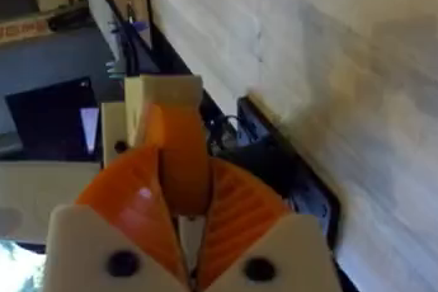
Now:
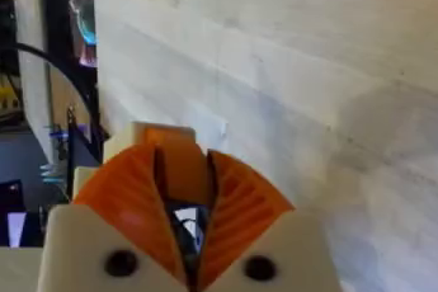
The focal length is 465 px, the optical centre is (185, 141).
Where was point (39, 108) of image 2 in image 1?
[102, 4]
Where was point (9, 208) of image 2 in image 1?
[81, 105]
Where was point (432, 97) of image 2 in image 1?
out of view
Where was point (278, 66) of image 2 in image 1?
out of view
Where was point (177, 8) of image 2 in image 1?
out of view
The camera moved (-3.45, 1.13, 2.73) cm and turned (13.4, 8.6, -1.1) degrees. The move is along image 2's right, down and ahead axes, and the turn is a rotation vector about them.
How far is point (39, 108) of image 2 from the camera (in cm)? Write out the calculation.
Match in image 1: (102, 4)
Lens distortion: small
Corrected for the turn = (102, 4) rotated by (-13.4, -8.6, 1.1) degrees = (34, 112)
Parallax in x = 34 − 39 = -5 px, too small to triangulate
Depth ≈ 237.3 cm
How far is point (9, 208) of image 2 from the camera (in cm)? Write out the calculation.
Match in image 1: (81, 105)
Lens distortion: small
Corrected for the turn = (81, 105) rotated by (-13.4, -8.6, 1.1) degrees = (3, 213)
Parallax in x = 3 − 9 = -6 px, too small to triangulate
Depth ≈ 184.9 cm
